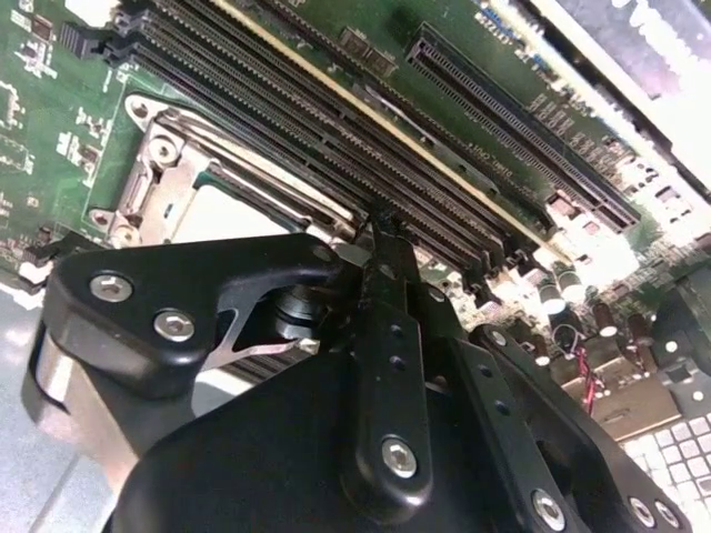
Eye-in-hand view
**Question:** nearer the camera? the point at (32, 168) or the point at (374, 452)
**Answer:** The point at (374, 452).

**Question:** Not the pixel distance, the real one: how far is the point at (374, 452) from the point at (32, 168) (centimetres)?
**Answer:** 17.0 centimetres.

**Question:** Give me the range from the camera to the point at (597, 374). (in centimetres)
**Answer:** 17.9 centimetres.

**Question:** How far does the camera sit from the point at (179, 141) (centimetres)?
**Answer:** 14.1 centimetres.

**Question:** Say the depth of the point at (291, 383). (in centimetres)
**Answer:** 7.5 centimetres.

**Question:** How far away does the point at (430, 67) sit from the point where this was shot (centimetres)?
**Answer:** 11.4 centimetres.

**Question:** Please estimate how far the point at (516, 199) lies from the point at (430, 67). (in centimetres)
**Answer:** 5.6 centimetres.

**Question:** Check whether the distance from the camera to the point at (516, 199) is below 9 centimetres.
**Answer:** No.

